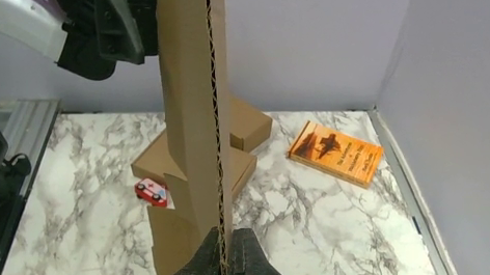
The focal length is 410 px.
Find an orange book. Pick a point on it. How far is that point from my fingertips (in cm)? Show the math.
Where the fingertips would meet: pixel (231, 233), depth ≈ 14.9 cm
Orange book: pixel (321, 147), depth ≈ 84.3 cm
Ahead = object depth - fingertip depth = 84.3 - 14.9 = 69.4 cm
Right of the fingertips ≈ 15.3 cm
Down from the fingertips ≈ -9.2 cm
Straight-line distance = √(ahead² + right² + down²) = √(69.4² + 15.3² + (-9.2)²) = 71.7 cm
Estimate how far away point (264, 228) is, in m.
0.724
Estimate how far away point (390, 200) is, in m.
0.784
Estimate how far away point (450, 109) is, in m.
0.705
